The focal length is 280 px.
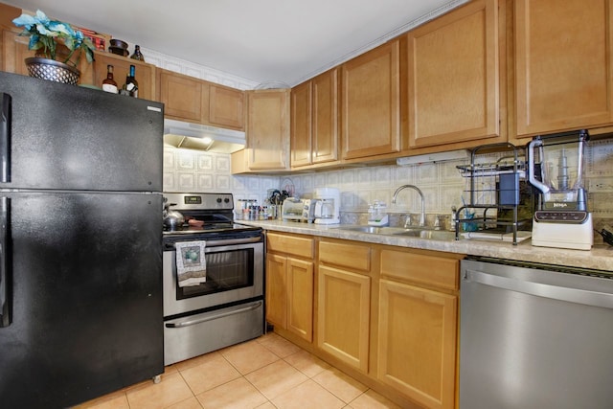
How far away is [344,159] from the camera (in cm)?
219

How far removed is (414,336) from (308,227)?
967 millimetres

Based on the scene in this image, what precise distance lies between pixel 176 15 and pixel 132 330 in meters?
2.03

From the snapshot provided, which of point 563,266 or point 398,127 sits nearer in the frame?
point 563,266

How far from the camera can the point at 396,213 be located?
7.19ft

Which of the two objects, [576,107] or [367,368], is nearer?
[576,107]

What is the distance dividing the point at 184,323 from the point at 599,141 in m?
2.53

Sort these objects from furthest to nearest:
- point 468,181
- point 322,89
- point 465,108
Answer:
point 322,89 > point 468,181 > point 465,108

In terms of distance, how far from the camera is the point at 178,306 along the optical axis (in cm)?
187

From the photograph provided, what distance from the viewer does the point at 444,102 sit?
5.28 feet

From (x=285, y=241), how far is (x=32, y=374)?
4.93 ft

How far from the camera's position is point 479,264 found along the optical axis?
118 centimetres

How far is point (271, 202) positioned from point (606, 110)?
99.2 inches

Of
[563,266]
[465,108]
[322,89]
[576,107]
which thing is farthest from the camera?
[322,89]

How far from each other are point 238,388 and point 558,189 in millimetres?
1929

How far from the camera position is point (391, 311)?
59.0 inches

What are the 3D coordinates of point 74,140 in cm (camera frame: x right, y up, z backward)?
(-120, 33, -147)

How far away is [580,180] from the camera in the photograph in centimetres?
119

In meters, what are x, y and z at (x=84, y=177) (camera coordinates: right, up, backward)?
(-1.17, 0.14, -1.50)

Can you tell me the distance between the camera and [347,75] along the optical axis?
2.14 meters

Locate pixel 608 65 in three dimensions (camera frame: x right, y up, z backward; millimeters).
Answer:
(1205, 554, -1135)

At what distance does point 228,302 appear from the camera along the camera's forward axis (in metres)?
2.11
